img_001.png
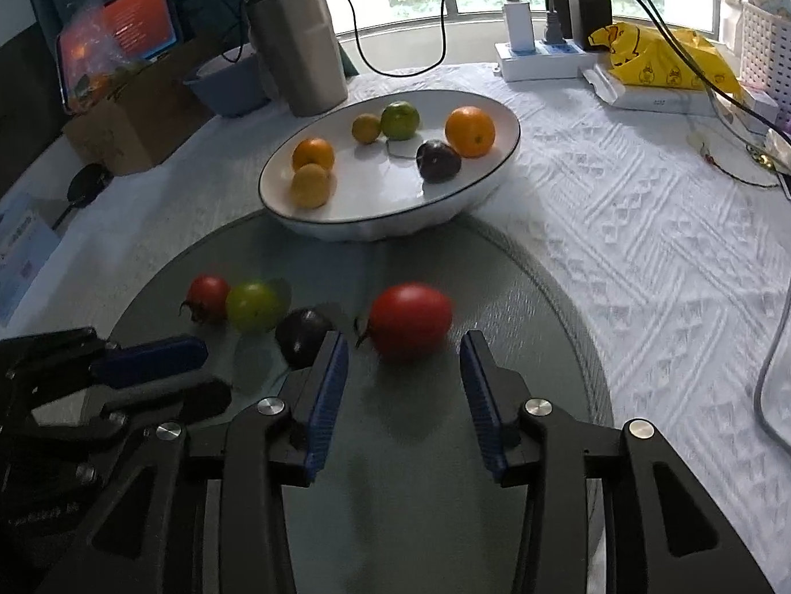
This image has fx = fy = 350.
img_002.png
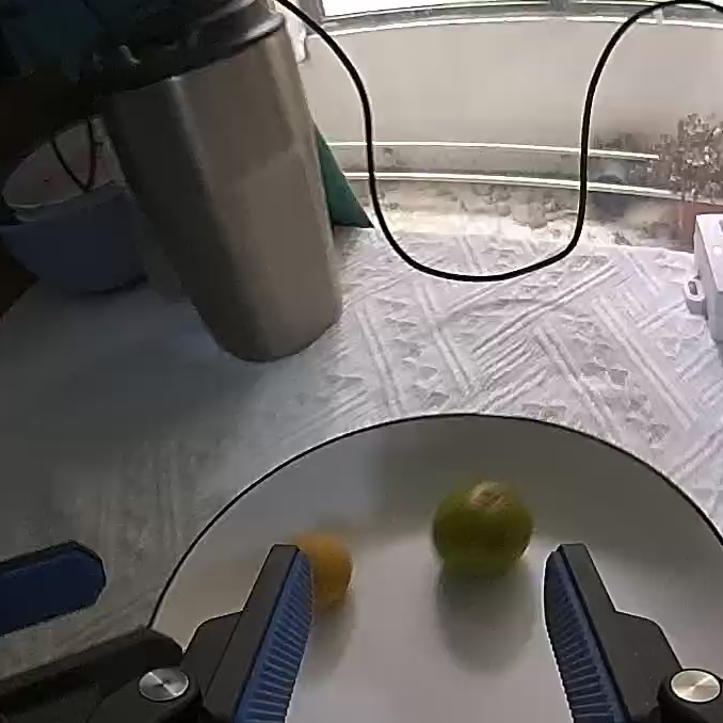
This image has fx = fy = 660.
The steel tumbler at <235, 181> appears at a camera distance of 249 mm.
